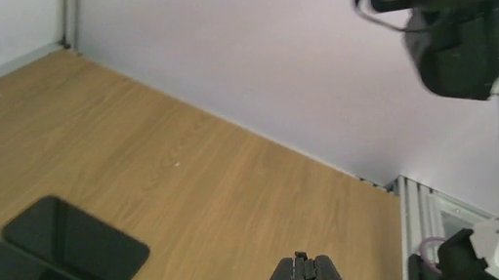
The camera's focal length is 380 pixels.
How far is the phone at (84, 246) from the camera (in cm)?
43.6
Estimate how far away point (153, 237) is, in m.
0.48
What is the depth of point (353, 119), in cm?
75.5
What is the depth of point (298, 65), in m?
0.71
